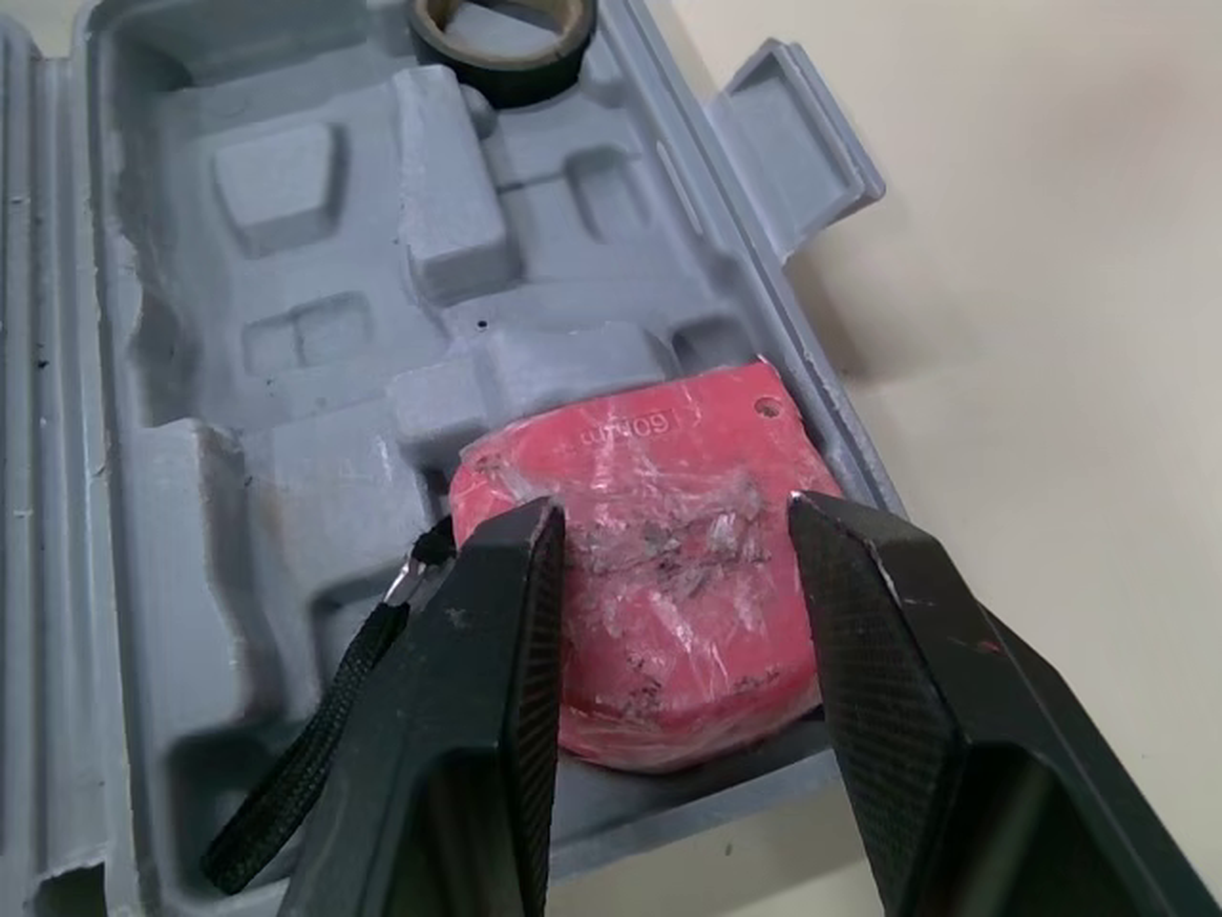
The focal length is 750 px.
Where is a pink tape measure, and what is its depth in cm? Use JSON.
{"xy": [659, 575], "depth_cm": 10.2}
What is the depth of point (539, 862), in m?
0.07
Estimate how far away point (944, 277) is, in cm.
14.9
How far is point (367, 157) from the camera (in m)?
0.16
